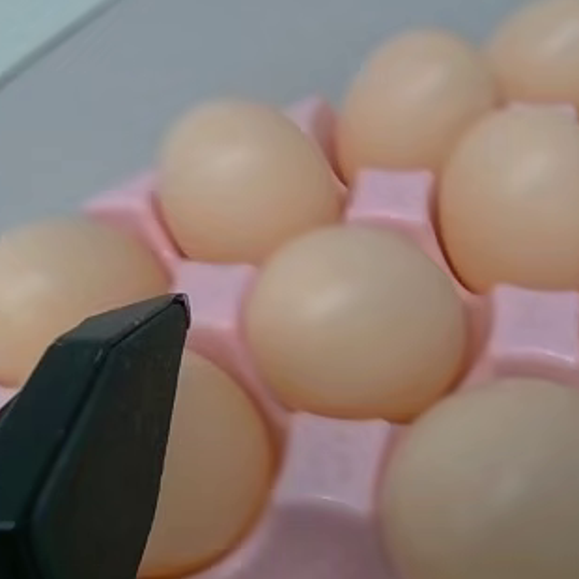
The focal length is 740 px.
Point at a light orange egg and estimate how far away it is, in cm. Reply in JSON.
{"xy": [245, 182], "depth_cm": 15.3}
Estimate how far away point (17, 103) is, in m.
0.248
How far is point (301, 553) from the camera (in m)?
0.115
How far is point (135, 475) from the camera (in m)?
0.081
